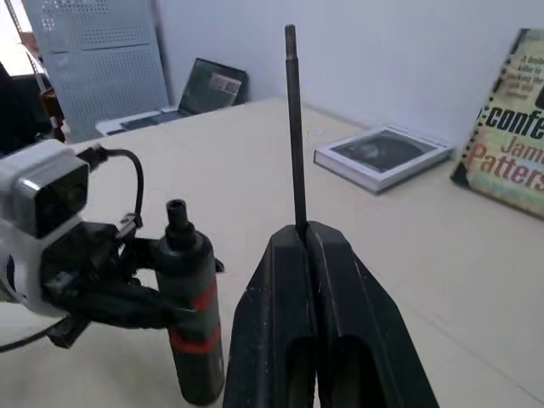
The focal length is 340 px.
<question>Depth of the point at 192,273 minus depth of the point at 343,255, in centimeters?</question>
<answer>11.3</answer>
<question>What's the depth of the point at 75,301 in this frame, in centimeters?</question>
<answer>18.8</answer>
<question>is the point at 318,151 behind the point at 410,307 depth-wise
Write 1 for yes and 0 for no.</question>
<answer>1</answer>
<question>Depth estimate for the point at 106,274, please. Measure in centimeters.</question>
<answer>21.2</answer>
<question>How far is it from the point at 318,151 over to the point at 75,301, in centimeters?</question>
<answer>48.3</answer>
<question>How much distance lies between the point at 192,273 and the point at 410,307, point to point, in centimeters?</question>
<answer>26.3</answer>
